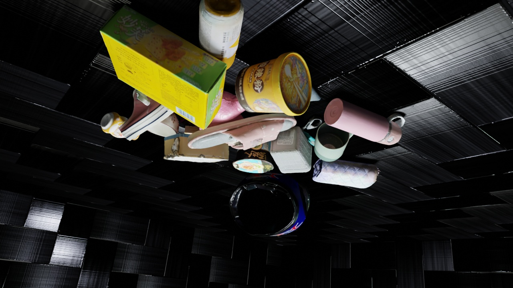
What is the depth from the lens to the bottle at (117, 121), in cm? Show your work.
Edge pixels: (101, 118), (139, 135)
Real size parallel to the image plane ≈ 11.8 cm
Size in the image = √((139 - 101)² + (135 - 118)²) = 42 px
Focal length ≈ 370 px
Depth = focal length × real size / size in the image = 370 × 11.8 / 42 = 104.0 cm
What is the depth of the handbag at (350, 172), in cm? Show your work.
Edge pixels: (313, 168), (377, 177)
Real size parallel to the image plane ≈ 21.4 cm
Size in the image = √((377 - 313)² + (177 - 168)²) = 65 px
Depth = focal length × real size / size in the image = 370 × 21.4 / 65 = 121.8 cm
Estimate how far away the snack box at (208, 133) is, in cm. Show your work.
Edge pixels: (187, 141), (235, 137)
Real size parallel to the image plane ≈ 14.2 cm
Size in the image = √((235 - 187)² + (141 - 137)²) = 48 px
Depth = focal length × real size / size in the image = 370 × 14.2 / 48 = 109.5 cm
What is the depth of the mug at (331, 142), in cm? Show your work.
Edge pixels: (336, 128), (323, 160)
Real size parallel to the image plane ≈ 9.4 cm
Size in the image = √((336 - 323)² + (160 - 128)²) = 35 px
Depth = focal length × real size / size in the image = 370 × 9.4 / 35 = 99.4 cm
